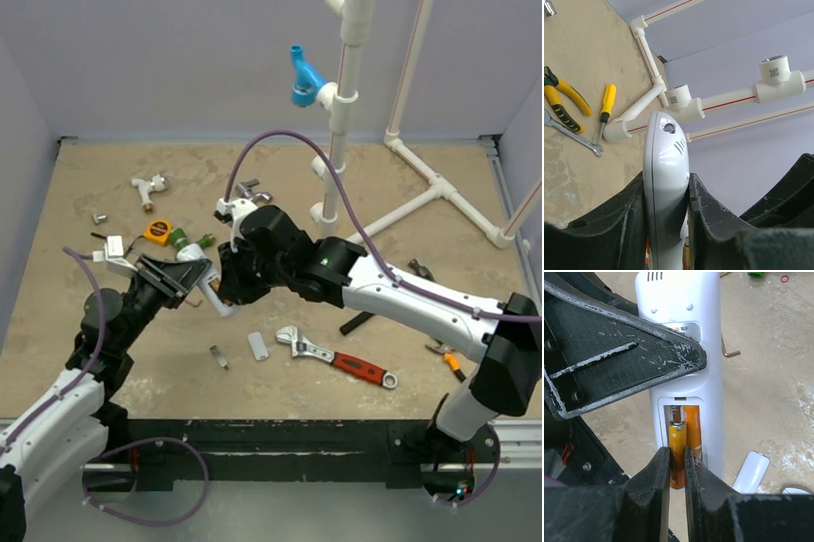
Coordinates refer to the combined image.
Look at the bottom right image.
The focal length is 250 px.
For my depth test, please say which of the remote at (x=686, y=333) and point (x=773, y=439) is the farther object. point (x=773, y=439)
Determine the distance from point (x=574, y=373) to the remote at (x=686, y=333). Use m. 0.066 m
Could you figure out which of point (x=761, y=312) and point (x=568, y=466) is farther away? point (x=568, y=466)
How far is point (x=597, y=468) from where the picture was taken, in m? 0.401 m
